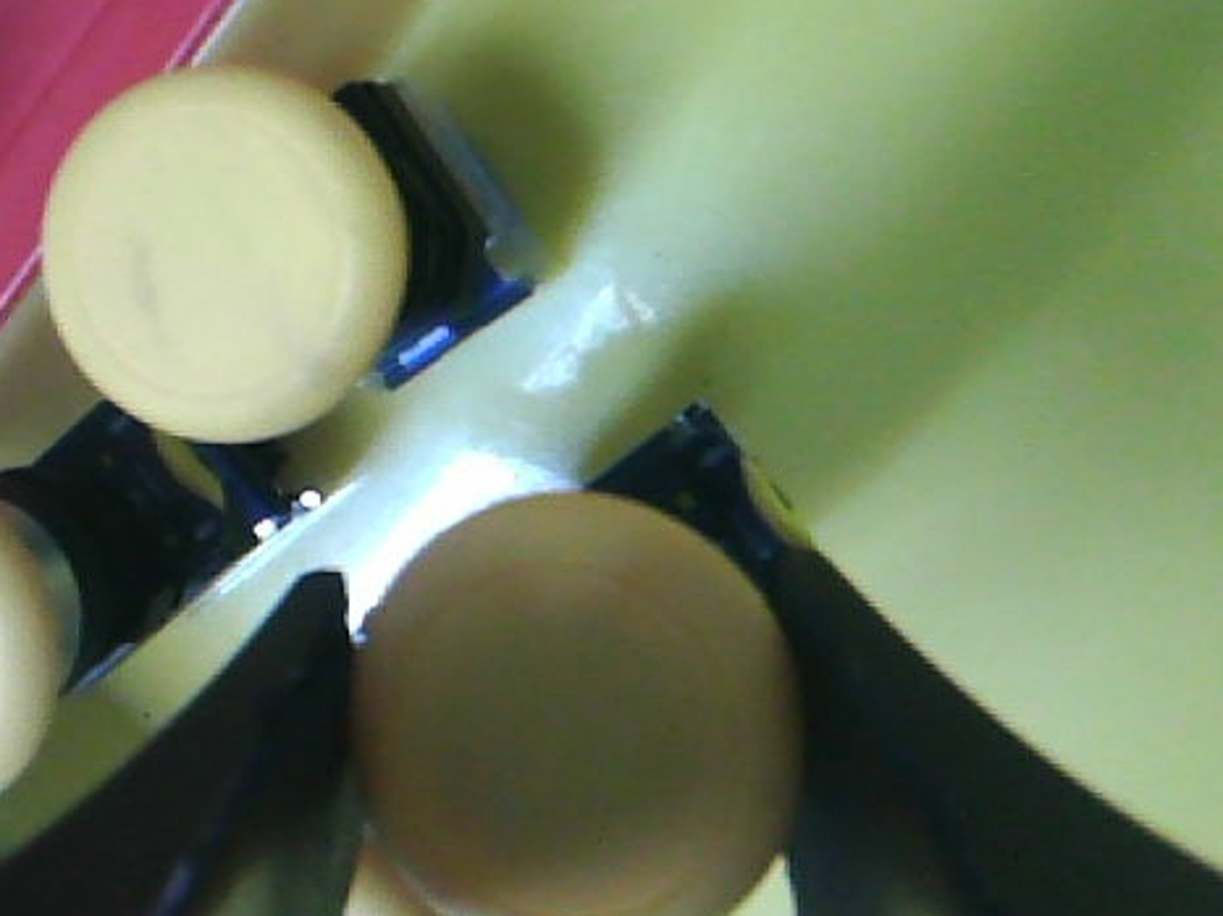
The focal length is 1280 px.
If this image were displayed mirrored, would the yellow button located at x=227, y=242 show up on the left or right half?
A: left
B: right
B: right
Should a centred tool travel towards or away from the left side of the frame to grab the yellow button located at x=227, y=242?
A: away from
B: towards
B: towards
